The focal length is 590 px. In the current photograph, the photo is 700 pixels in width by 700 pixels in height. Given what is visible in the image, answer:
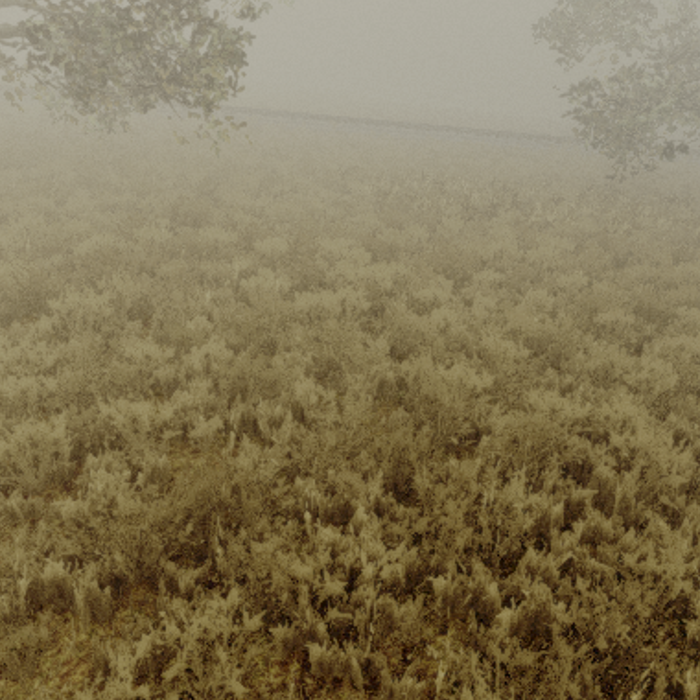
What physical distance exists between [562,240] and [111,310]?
28.4 ft

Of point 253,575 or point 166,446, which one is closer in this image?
point 253,575

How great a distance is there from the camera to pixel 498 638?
3.73m

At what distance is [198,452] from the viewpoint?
5.54 metres

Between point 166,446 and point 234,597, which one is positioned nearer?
point 234,597

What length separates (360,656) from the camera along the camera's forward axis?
145 inches

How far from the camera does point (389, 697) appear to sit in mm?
3544

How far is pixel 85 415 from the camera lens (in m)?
5.14

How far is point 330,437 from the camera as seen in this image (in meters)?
4.91

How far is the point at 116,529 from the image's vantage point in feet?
13.0

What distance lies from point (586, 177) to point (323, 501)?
69.0ft

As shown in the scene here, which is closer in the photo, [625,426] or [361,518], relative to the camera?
[361,518]

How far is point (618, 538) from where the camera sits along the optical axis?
493 centimetres

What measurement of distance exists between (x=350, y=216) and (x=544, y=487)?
967cm

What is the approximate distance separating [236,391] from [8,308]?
11.3 feet

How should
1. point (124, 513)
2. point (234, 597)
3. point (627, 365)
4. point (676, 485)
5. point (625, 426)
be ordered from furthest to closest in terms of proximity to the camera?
point (627, 365)
point (625, 426)
point (676, 485)
point (124, 513)
point (234, 597)

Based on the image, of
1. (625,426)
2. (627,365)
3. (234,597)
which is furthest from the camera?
(627,365)

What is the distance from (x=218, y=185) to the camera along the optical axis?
13.6 m

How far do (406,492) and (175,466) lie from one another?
2036 millimetres

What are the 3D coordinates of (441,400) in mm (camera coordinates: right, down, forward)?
(886, 468, 5713)

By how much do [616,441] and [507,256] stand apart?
245 inches
